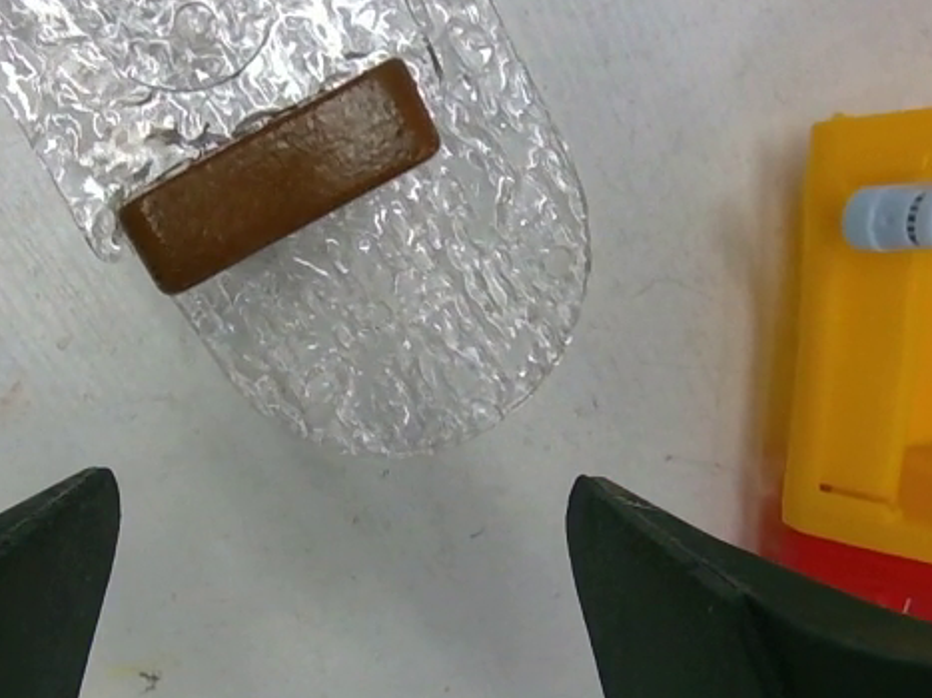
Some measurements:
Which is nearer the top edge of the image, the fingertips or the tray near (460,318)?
the tray near (460,318)
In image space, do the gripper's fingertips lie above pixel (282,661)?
yes
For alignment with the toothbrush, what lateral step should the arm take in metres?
0.129 m right
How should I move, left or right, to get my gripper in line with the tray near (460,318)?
right
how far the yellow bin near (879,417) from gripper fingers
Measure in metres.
0.163 m
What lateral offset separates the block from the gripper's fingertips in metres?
0.010 m left
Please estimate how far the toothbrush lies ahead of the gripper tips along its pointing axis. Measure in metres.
0.060 m
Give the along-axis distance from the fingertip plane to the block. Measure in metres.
0.037 m
